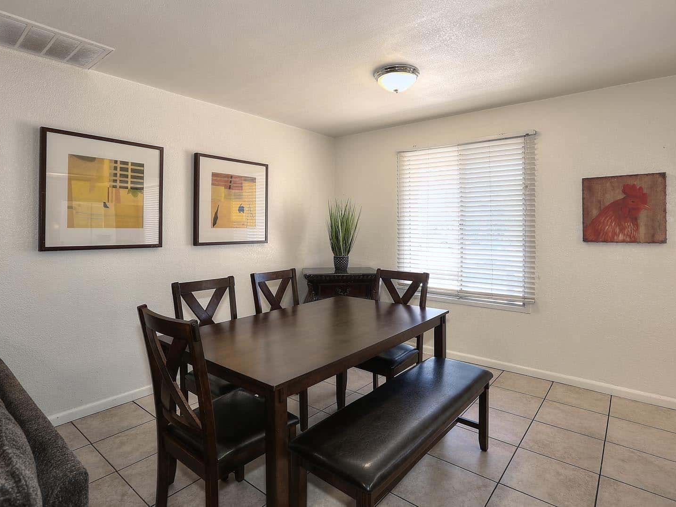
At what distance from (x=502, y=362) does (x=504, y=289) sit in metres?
0.69

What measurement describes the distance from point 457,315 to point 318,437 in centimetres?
263

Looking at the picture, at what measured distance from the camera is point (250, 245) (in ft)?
12.4

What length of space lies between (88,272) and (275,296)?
51.8 inches

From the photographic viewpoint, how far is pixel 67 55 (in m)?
2.41

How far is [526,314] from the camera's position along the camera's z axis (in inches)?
137

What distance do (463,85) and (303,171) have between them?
6.38 feet

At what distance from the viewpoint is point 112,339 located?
2842 mm

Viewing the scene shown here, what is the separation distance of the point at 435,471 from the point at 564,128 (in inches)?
112

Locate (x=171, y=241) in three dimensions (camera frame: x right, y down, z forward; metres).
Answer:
(-1.36, -0.10, 3.16)

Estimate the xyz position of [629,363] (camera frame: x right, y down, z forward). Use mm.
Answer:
(2264, 855, 3028)

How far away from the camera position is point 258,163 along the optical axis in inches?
149

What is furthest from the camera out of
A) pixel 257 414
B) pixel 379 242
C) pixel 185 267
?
pixel 379 242

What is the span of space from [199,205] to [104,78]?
1.11m

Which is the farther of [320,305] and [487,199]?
[487,199]

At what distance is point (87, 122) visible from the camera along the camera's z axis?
2.67 m

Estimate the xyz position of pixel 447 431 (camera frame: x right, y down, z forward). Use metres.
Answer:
(0.52, 0.85, 1.85)

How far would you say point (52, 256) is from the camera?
2.54 m

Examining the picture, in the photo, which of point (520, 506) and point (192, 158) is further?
point (192, 158)

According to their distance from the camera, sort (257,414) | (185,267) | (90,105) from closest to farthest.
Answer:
1. (257,414)
2. (90,105)
3. (185,267)

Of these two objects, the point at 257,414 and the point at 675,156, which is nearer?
the point at 257,414

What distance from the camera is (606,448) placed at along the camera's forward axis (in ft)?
7.65

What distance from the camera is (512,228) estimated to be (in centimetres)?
352
